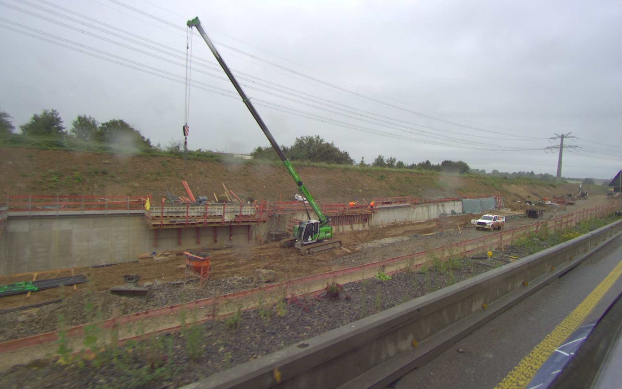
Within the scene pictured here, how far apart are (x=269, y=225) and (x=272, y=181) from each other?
9515mm

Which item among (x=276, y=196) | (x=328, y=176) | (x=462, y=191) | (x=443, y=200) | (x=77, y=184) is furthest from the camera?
(x=462, y=191)

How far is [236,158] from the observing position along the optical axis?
45403 millimetres

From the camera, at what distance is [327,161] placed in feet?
228

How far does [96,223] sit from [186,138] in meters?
11.6

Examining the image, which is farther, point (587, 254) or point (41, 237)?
point (41, 237)

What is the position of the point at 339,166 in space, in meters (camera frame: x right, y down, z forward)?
(5.91, -4.21, 57.32)

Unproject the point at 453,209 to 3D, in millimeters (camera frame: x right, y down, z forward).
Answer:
(28791, 3465, 63345)

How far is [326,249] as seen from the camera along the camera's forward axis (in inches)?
1136

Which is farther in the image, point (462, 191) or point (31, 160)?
point (462, 191)

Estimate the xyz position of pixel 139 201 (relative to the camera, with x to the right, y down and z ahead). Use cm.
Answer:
(-1459, 87, 2796)

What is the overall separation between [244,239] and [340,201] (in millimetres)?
17261

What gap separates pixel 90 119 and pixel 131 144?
28.3 metres

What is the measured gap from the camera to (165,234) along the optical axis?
29.4m

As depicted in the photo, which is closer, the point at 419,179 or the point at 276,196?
the point at 276,196

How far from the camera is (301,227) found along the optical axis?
2859 centimetres

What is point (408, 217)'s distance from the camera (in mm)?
53152

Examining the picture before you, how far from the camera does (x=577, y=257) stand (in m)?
6.64

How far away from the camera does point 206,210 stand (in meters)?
29.1

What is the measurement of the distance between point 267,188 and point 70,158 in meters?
21.3

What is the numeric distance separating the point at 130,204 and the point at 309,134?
53.1 metres

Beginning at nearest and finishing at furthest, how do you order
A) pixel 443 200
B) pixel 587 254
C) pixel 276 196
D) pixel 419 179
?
pixel 587 254 → pixel 276 196 → pixel 443 200 → pixel 419 179

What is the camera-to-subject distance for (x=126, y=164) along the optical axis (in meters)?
35.4
